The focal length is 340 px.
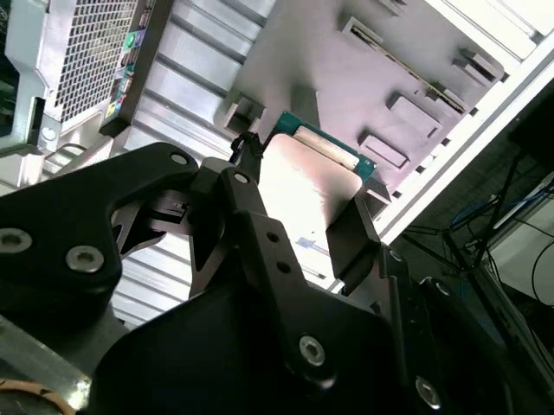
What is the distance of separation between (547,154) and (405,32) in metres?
1.147

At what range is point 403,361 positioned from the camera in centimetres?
7.2

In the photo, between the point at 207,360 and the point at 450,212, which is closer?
the point at 207,360

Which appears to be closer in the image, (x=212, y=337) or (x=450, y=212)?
(x=212, y=337)

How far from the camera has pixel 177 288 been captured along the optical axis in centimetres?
51.3

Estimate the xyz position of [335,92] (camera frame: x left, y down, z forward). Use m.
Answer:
(-0.060, -0.113, 0.345)

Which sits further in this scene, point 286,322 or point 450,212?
point 450,212

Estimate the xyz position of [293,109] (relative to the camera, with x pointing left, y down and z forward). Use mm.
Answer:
(-18, -95, 343)

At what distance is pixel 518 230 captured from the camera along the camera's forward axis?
125.2cm

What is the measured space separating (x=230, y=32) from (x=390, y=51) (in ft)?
0.503

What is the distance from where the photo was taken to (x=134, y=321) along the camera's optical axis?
55.7cm

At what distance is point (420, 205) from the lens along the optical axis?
41.7cm

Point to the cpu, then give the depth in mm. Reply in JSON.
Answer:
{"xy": [307, 185], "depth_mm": 146}

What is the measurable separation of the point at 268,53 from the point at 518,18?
228 mm

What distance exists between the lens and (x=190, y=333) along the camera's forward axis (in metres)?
0.063

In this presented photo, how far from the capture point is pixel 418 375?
7.0 cm

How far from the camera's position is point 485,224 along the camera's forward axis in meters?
1.307

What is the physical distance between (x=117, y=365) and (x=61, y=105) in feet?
0.769
